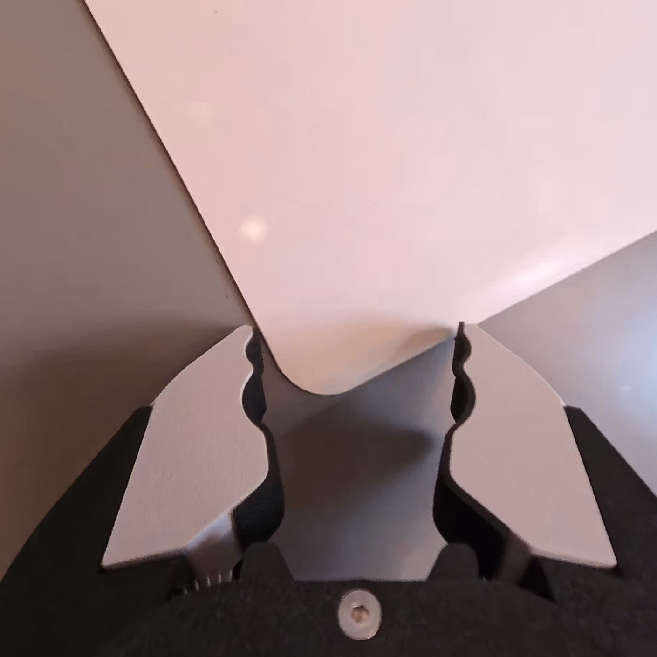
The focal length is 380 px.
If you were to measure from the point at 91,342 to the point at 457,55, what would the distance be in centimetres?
17.8

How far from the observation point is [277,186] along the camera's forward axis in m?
0.15

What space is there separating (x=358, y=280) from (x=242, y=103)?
79 millimetres

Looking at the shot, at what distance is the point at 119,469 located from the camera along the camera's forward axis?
76mm

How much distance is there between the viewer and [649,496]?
62 millimetres

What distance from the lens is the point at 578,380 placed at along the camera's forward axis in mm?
143

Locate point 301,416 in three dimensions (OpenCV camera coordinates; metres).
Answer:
(-0.010, 0.035, 0.149)

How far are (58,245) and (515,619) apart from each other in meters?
0.18

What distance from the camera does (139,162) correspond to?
15.2cm

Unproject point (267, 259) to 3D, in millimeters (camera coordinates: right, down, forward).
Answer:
(-22, -26, 149)

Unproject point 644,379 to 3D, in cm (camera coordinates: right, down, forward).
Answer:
(13.0, 2.1, 14.2)

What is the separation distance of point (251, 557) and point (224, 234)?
119mm

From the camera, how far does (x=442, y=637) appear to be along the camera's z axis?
44 mm

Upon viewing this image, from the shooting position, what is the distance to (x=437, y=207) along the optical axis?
14.6 cm

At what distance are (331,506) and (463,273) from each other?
10.7 centimetres

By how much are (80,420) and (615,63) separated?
0.820 ft

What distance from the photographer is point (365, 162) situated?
0.485ft

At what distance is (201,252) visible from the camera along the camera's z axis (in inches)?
5.94
